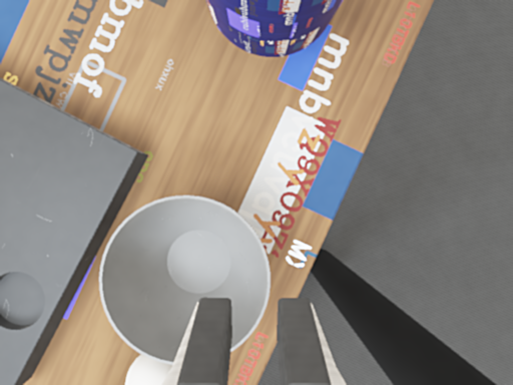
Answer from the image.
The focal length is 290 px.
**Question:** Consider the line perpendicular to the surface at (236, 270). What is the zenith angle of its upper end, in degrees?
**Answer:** 42 degrees

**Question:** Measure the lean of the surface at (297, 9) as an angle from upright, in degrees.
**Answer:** 1 degree

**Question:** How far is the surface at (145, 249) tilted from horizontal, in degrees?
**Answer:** 51 degrees

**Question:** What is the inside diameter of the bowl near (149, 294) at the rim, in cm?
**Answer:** 10.2 centimeters

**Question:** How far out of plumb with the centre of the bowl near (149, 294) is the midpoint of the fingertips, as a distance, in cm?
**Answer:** 4.4 centimeters

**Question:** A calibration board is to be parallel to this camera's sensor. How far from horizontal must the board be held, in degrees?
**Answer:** 1 degree

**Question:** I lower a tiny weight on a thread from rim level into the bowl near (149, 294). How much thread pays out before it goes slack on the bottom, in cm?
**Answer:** 4.8 centimeters

